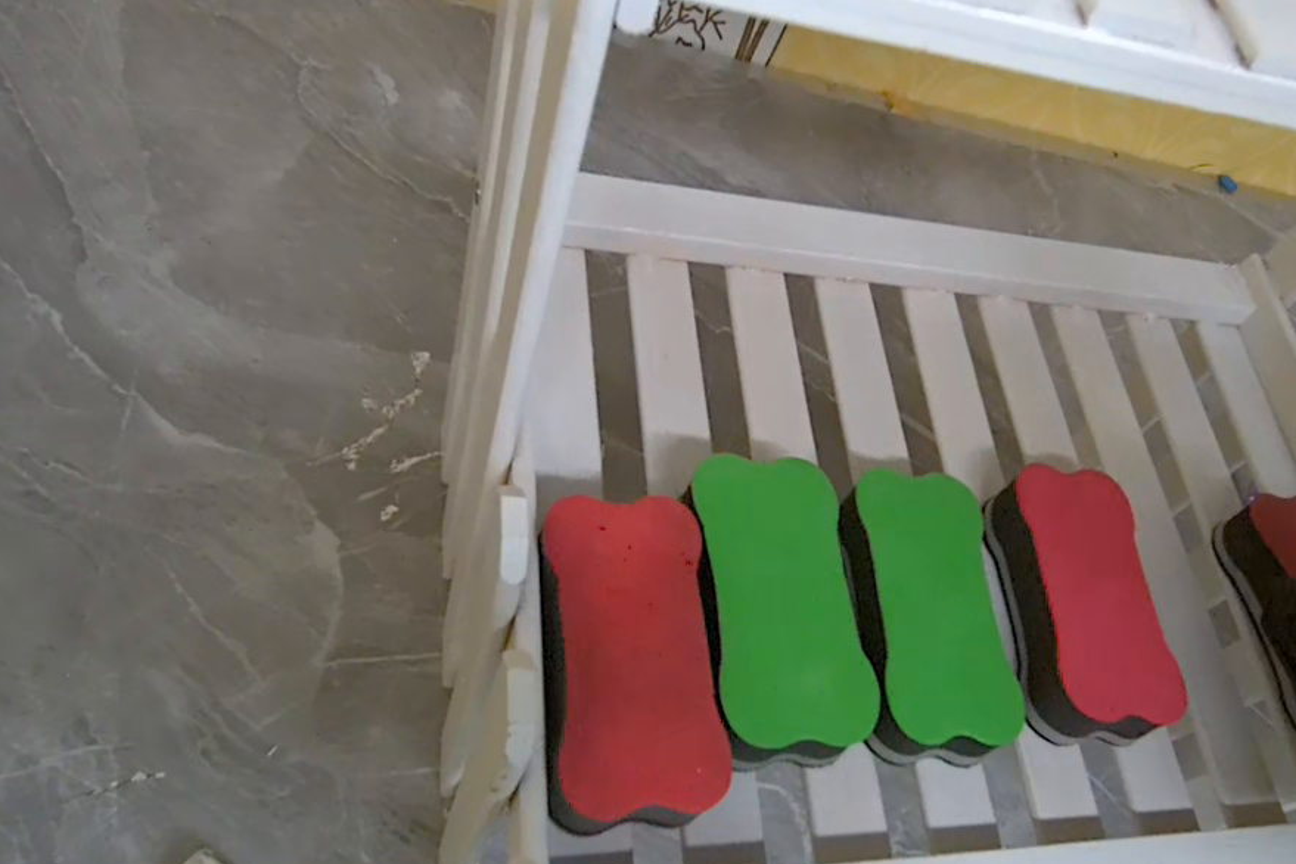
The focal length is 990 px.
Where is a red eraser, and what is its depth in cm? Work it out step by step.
Location: (642, 730)
Opposite edges: (629, 503), (643, 816)
Size in pixels = sqrt((643 - 629)**2 + (816 - 503)**2) = 313 px
Real size ~ 6.7 cm
Distance = focal length * real size / size in pixels = 990 * 6.7 / 313 = 21.2 cm
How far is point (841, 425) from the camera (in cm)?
29.6
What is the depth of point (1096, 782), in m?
0.261
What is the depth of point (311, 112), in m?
0.458
